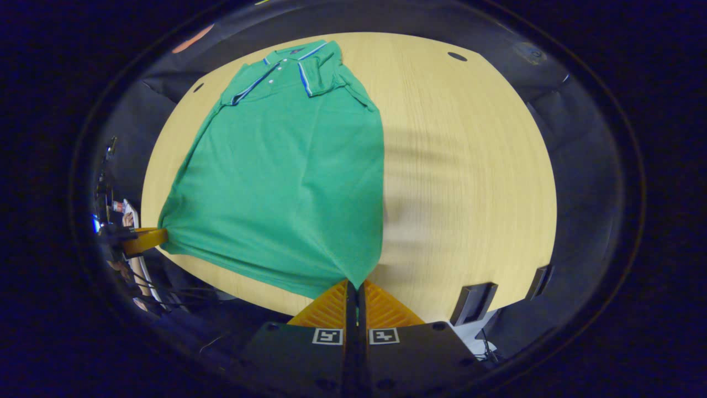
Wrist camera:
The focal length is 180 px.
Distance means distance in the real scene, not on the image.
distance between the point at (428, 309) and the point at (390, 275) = 3 inches.
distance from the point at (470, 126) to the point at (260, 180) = 12 inches.
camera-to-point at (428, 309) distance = 7 inches.
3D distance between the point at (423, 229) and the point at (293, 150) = 8 inches.
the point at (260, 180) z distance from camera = 8 inches.
